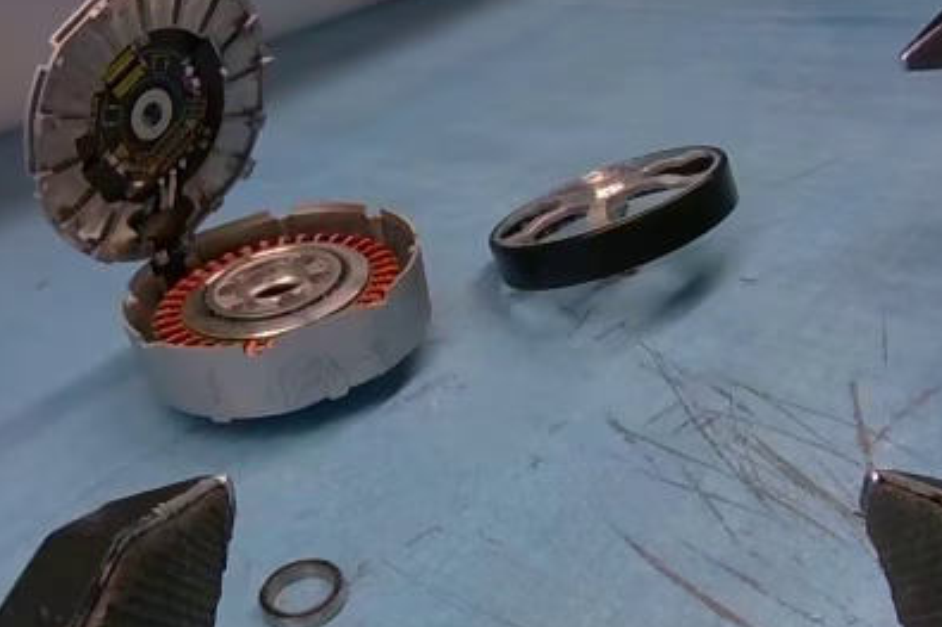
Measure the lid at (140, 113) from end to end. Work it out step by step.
Actual size ≈ 9.1 cm
Endpoints: (45, 209), (249, 5)
Size in the image = √((249 - 45)² + (209 - 5)²) = 288 px
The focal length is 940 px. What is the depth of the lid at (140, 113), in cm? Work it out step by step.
Distance = focal length × actual size / size in the image = 940 × 9.1 / 288 = 29.7 cm
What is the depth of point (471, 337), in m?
0.30
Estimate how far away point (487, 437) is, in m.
0.26
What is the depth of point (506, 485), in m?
0.24
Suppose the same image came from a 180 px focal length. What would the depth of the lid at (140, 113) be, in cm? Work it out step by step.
Distance = focal length × actual size / size in the image = 180 × 9.1 / 288 = 5.7 cm
